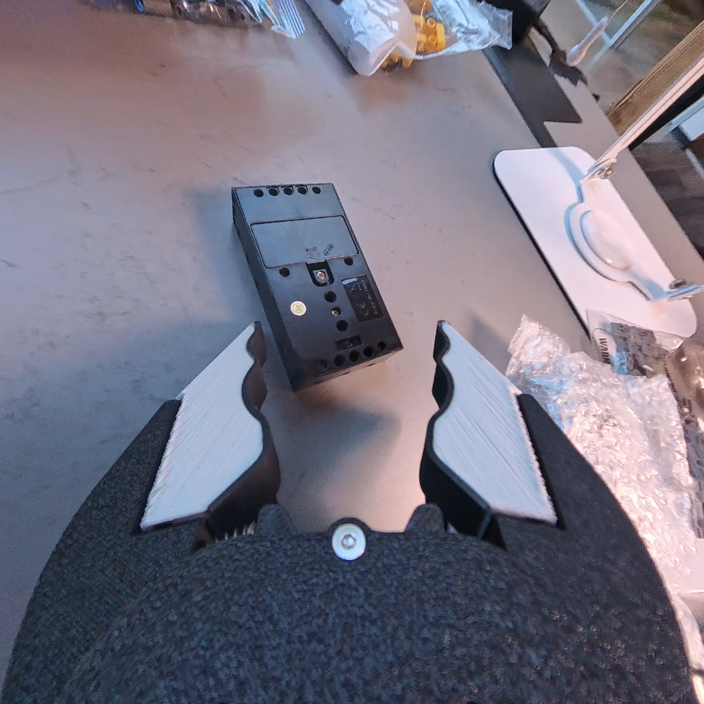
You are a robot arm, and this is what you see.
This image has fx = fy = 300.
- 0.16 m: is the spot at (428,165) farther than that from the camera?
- Yep.
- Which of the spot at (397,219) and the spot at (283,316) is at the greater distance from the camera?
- The spot at (397,219).
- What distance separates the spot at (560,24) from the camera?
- 2.435 m.
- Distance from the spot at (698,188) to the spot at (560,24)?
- 1.738 m.
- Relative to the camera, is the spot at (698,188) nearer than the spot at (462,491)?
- Nope.
